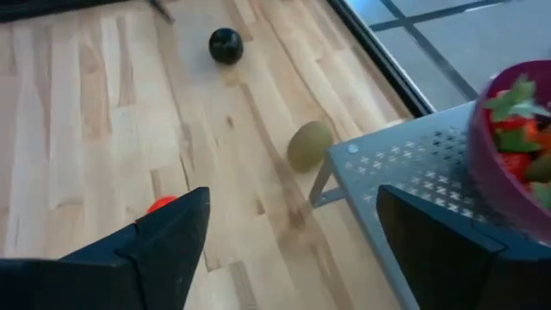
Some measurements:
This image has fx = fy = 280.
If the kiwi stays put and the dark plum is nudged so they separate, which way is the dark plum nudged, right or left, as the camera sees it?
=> Left
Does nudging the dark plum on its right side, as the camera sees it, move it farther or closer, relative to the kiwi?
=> Farther
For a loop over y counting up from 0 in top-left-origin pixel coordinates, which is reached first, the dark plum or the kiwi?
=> The dark plum
